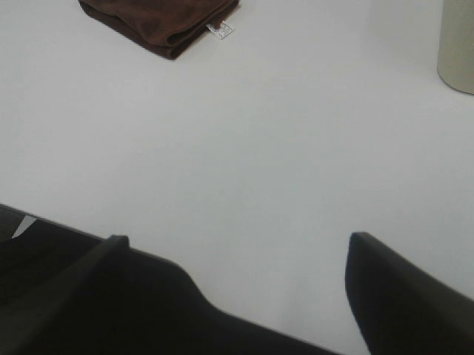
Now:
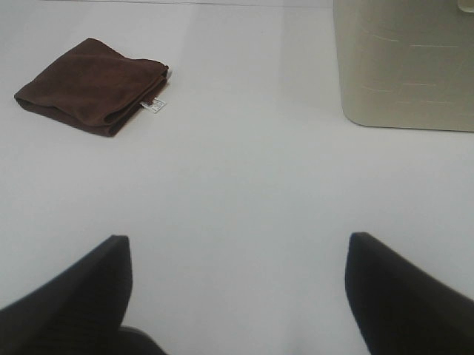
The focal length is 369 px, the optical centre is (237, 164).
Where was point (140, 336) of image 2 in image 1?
[177, 275]
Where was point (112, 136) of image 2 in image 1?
[173, 59]
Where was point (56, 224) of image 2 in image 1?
[109, 146]
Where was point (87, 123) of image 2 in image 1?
[148, 41]
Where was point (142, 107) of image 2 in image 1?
[208, 30]
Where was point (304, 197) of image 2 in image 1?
[370, 165]
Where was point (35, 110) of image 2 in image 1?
[98, 18]
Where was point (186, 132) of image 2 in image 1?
[251, 68]
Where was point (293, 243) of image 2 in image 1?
[348, 214]
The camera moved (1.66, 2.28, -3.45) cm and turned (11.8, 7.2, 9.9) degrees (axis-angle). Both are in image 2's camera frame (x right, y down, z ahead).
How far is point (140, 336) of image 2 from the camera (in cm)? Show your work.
In image 1: (177, 275)
Lens distortion: small
Without the rotation = (177, 275) rotated by (-11.8, -7.2, -9.9) degrees = (150, 383)
Disparity in y = 383 - 336 = 47 px
Pixels from centre = 383 - 164 = 219 px
Depth = (focal length × move down - pixels from centre × move ahead) / disparity = (369 × 2.28 - 219 × (-3.45)) / 47 = (841.32 - (-755.55)) / 47 = 1596.87 / 47 = 34.0 cm
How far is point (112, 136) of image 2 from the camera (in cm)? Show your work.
In image 1: (173, 59)
Lens distortion: small
Without the rotation = (173, 59) rotated by (-11.8, -7.2, -9.9) degrees = (116, 152)
Disparity in y = 152 - 136 = 16 px
Pixels from centre = 152 - 164 = -12 px
Depth = (focal length × move down - pixels from centre × move ahead) / disparity = (369 × 2.28 - (-12) × (-3.45)) / 16 = (841.32 - 41.4) / 16 = 799.92 / 16 = 50.0 cm
